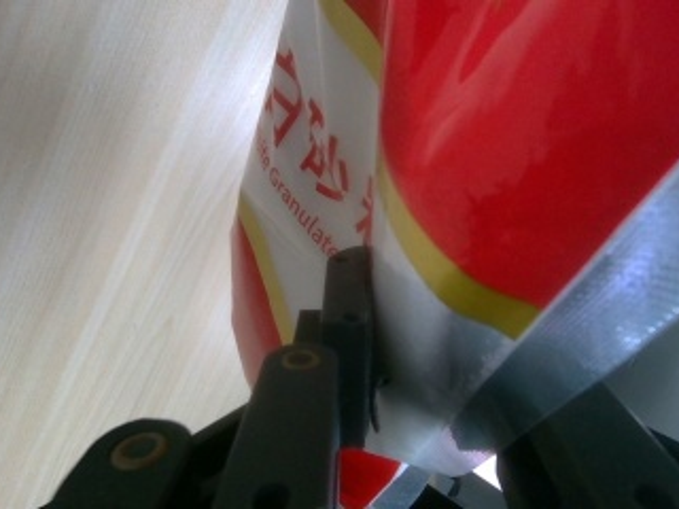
(1) So how far away from us is the surface at x=66, y=300 in this picture? Give it in centimetres. Leave out the unit.
Solution: 23.4
(2) Relative to the camera, is the surface at x=28, y=471 farther off than the surface at x=83, y=196? Write 1 for yes and 0 for no.
Solution: 1
(3) camera to the surface at x=130, y=81 distance pls
Give it in centimetres. Leave out the unit.
Solution: 20.3
(4) Who is nearer to the camera, the surface at x=151, y=47 or the surface at x=138, y=202?
Solution: surface at x=151, y=47
(5) What's the camera's distance to the surface at x=100, y=236? Give it in centimetres. Leave out the unit.
Solution: 23.1
(6) how far between the surface at x=28, y=471 and the surface at x=100, y=236
Give it in centimetres. Leave out the unit.
Solution: 15.6
(7) How far would I have to move to get from the surface at x=66, y=300 to the surface at x=151, y=47 in a straight line? Give it in centimetres. Leave out the unit.
Solution: 12.9
